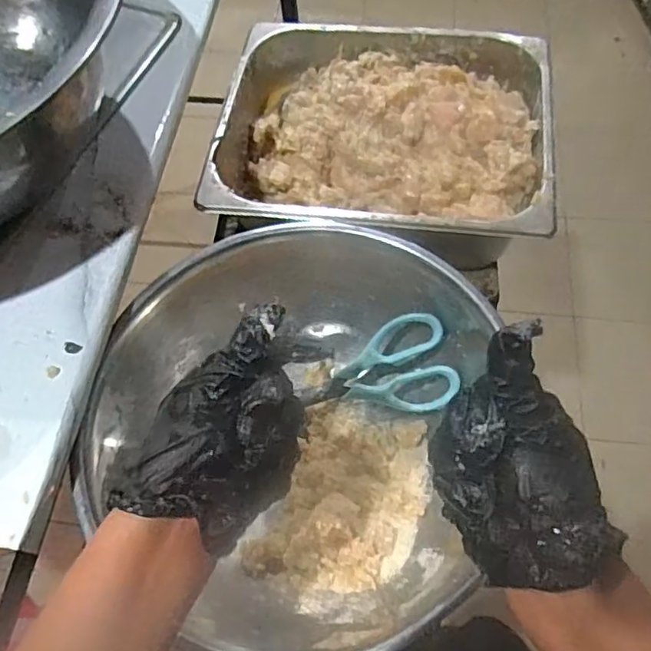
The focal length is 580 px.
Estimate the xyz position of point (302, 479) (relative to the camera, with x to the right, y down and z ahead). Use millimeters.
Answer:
(-20, 129, 487)

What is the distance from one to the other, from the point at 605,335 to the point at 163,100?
108.8 centimetres

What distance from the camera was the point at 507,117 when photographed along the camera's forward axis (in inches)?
21.75

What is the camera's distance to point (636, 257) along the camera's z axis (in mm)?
1512

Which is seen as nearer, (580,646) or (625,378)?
(580,646)

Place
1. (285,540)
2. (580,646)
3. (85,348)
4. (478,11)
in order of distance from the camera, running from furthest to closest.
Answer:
(478,11) > (285,540) > (85,348) > (580,646)

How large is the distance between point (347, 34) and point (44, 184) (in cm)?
37.0

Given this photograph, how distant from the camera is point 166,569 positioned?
0.28m

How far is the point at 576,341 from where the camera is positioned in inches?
51.32

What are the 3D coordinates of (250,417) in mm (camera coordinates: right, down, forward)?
(-39, 47, 300)

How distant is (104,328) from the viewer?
0.42 metres

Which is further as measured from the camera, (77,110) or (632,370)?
(632,370)

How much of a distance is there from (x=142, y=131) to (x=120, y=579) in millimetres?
375

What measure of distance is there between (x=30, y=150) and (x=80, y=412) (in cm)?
19.5

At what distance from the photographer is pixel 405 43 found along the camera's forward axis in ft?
2.04

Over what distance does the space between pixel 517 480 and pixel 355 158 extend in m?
0.39

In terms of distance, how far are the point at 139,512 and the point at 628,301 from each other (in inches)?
56.99

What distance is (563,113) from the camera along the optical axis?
1.84m

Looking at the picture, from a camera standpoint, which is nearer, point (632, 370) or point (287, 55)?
point (287, 55)

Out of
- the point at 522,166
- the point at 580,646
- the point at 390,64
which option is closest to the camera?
the point at 580,646

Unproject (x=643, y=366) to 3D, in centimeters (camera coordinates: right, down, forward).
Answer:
(66.9, 8.6, 122.1)

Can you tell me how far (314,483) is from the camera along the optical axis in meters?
0.48

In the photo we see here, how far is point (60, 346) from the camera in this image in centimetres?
40.5
